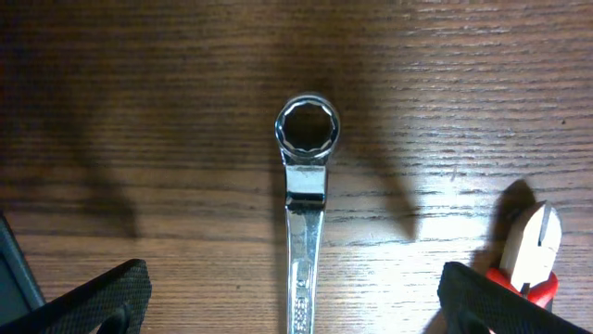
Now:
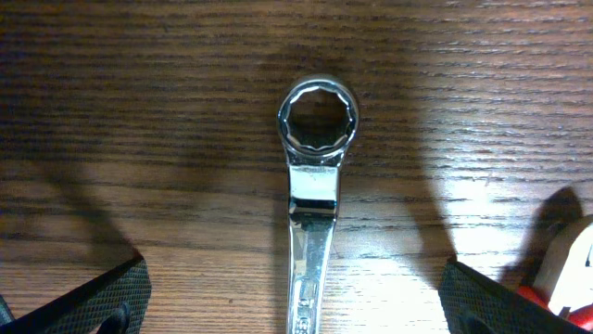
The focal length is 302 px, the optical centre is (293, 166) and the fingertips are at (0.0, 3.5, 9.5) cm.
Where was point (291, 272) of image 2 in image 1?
[289, 256]
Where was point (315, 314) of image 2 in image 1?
[311, 294]
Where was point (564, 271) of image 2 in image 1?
[520, 251]
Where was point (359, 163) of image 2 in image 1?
[344, 163]
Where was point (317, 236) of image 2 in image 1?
[309, 223]
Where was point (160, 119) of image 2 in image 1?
[179, 130]
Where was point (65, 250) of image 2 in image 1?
[96, 243]
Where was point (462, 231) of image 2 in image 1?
[436, 220]
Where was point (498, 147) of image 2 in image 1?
[459, 147]
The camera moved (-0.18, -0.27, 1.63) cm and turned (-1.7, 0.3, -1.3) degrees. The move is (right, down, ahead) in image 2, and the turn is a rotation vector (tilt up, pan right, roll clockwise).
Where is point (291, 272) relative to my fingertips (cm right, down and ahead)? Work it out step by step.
Match in image 1: (289, 256)
Lens distortion: small
Corrected for the turn = (289, 256) rotated by (1.7, -0.3, 1.3) degrees = (286, 246)
Parallax in y = 246 - 272 = -26 px
Pixels from centre = 246 - 166 = 80 px
Depth = (focal length × move down - pixels from centre × move ahead) / parallax = (302 × (-0.27) - 80 × 1.63) / (-26) = (-81.54 - 130.4) / (-26) = -211.94 / (-26) = 8.2 cm
Right of the camera = (x - centre x) × depth / focal length = (291 - 293) × 8.2 / 302 = -0.1 cm
Down from the camera = (y - centre y) × depth / focal length = (272 - 166) × 8.2 / 302 = 2.9 cm
Offset = (right, down, depth) - fingertips = (-0.1, 2.9, 8.2) - (0.0, 3.5, 9.5) = (-0.1, -0.6, -1.3) cm
Would the fingertips close on that exact spot? maybe
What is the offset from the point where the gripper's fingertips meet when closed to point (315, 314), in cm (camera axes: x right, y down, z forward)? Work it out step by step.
Match in image 1: (311, 294)
Lens distortion: small
Corrected for the turn = (311, 294) rotated by (1.7, -0.3, 1.3) degrees = (306, 284)
Parallax in y = 284 - 314 = -30 px
Pixels from centre = 284 - 166 = 118 px
Depth = (focal length × move down - pixels from centre × move ahead) / parallax = (302 × (-0.27) - 118 × 1.63) / (-30) = (-81.54 - 192.34) / (-30) = -273.88 / (-30) = 9.1 cm
Right of the camera = (x - centre x) × depth / focal length = (315 - 293) × 9.1 / 302 = 0.7 cm
Down from the camera = (y - centre y) × depth / focal length = (314 - 166) × 9.1 / 302 = 4.5 cm
Offset = (right, down, depth) - fingertips = (0.7, 4.5, 9.1) - (0.0, 3.5, 9.5) = (0.7, 1.0, -0.4) cm
Would the fingertips close on that exact spot? yes
